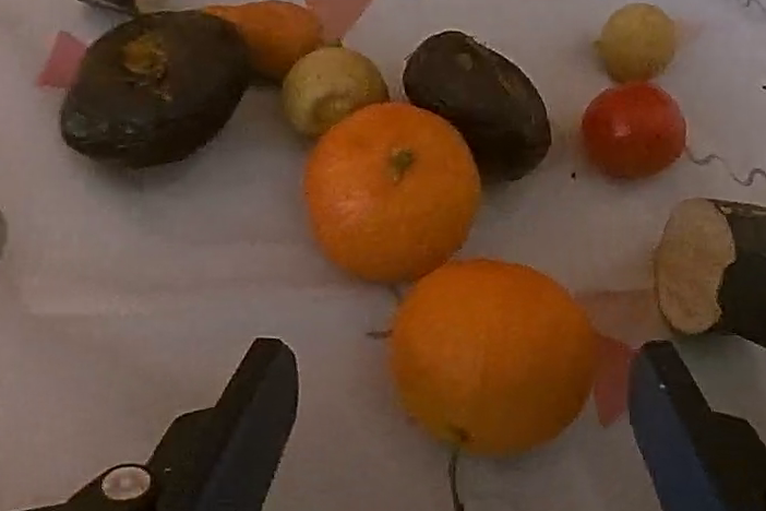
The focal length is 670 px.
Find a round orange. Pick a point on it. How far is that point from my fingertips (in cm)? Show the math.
Where the fingertips would meet: at (461, 346), depth: about 13.1 cm
Round orange: at (489, 340), depth: about 11.8 cm
Ahead = object depth - fingertip depth = 11.8 - 13.1 = -1.3 cm
Right of the fingertips: about 0.5 cm
Down from the fingertips: about -0.5 cm
Total distance = sqrt(ahead^2 + right^2 + down^2) = sqrt((-1.3)^2 + 0.5^2 + (-0.5)^2) = 1.5 cm
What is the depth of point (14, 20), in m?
0.163
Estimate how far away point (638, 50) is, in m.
0.213
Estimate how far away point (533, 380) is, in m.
0.119
